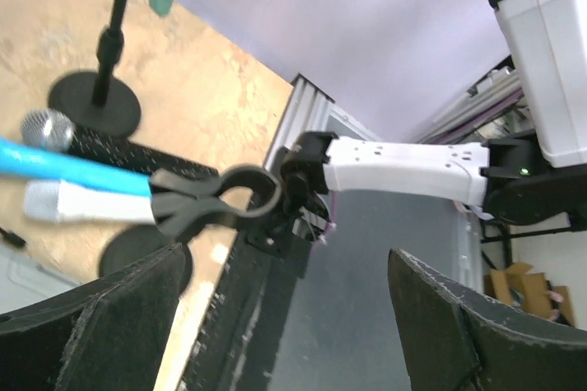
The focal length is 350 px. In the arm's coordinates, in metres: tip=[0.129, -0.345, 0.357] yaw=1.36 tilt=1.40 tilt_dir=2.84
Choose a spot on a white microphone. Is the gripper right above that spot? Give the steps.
White microphone: at (58, 202)
Going straight down, the gripper lands at: (142, 348)
Error right in the picture ~ -0.123 m
Error up in the picture ~ 0.132 m
Picture right, in the arm's axes = (cos(yaw), sin(yaw)) = (cos(1.36), sin(1.36)) = (0.209, 0.978)
Picture up, in the arm's axes = (-sin(yaw), cos(yaw)) = (-0.978, 0.209)
Move = error right * picture right + error up * picture up = -0.123 * (0.209, 0.978) + 0.132 * (-0.978, 0.209) = (-0.155, -0.093) m
New position = tip + move = (0.129, -0.345) + (-0.155, -0.093) = (-0.026, -0.438) m
Distance to move = sqrt((-0.155)**2 + (-0.093)**2) = 0.181 m
Lined up (within 0.02 m)? 0.181 >= 0.02, so no
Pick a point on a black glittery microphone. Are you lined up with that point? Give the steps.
Black glittery microphone: at (51, 133)
Going straight down, the gripper lands at: (142, 348)
Error right in the picture ~ -0.154 m
Error up in the picture ~ 0.206 m
Picture right, in the arm's axes = (cos(yaw), sin(yaw)) = (cos(1.36), sin(1.36)) = (0.209, 0.978)
Picture up, in the arm's axes = (-sin(yaw), cos(yaw)) = (-0.978, 0.209)
Move = error right * picture right + error up * picture up = -0.154 * (0.209, 0.978) + 0.206 * (-0.978, 0.209) = (-0.234, -0.108) m
New position = tip + move = (0.129, -0.345) + (-0.234, -0.108) = (-0.105, -0.453) m
Distance to move = sqrt((-0.234)**2 + (-0.108)**2) = 0.258 m
Lined up (within 0.02 m)? 0.258 >= 0.02, so no
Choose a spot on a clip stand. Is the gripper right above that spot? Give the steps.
Clip stand: at (90, 96)
Going straight down, the gripper lands at: (142, 348)
Error right in the picture ~ -0.139 m
Error up in the picture ~ 0.294 m
Picture right, in the arm's axes = (cos(yaw), sin(yaw)) = (cos(1.36), sin(1.36)) = (0.209, 0.978)
Picture up, in the arm's axes = (-sin(yaw), cos(yaw)) = (-0.978, 0.209)
Move = error right * picture right + error up * picture up = -0.139 * (0.209, 0.978) + 0.294 * (-0.978, 0.209) = (-0.317, -0.074) m
New position = tip + move = (0.129, -0.345) + (-0.317, -0.074) = (-0.188, -0.419) m
Distance to move = sqrt((-0.317)**2 + (-0.074)**2) = 0.326 m
Lined up (within 0.02 m)? 0.326 >= 0.02, so no
